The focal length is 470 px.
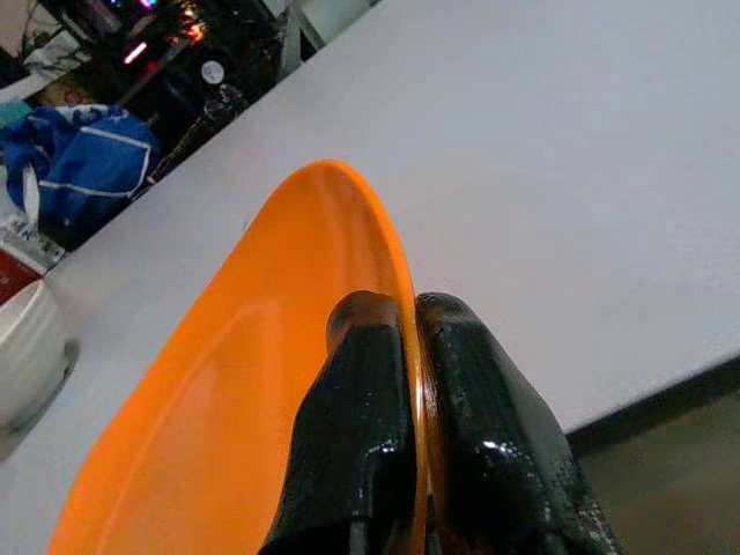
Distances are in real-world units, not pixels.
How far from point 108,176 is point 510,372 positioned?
3.056 ft

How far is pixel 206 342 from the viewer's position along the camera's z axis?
224 millimetres

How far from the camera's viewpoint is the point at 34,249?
84.3 cm

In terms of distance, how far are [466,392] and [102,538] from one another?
0.705 feet

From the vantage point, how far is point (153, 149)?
881 mm

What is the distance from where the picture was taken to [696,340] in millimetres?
142

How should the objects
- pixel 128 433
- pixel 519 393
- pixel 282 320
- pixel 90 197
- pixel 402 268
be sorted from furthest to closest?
pixel 90 197
pixel 128 433
pixel 282 320
pixel 402 268
pixel 519 393

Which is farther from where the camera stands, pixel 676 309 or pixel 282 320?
pixel 282 320

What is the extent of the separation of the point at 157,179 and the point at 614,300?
0.891 metres

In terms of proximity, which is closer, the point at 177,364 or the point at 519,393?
the point at 519,393

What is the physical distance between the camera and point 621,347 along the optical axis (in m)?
0.154

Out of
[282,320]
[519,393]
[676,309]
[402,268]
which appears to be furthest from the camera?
[282,320]

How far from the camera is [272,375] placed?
0.176m

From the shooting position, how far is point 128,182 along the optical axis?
33.74 inches

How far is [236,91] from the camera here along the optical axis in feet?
3.059

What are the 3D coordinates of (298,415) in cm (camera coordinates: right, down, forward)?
(-1.0, 2.0, 6.7)

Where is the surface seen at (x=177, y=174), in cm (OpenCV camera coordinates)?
(-34.6, -17.8, 84.1)

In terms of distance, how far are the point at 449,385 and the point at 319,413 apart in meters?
0.018

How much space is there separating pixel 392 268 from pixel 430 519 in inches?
1.90

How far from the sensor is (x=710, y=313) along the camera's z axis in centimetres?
14.5

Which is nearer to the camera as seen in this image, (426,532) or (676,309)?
(426,532)

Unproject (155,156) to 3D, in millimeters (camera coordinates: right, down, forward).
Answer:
(-406, -220, 884)

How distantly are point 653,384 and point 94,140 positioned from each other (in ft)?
3.077
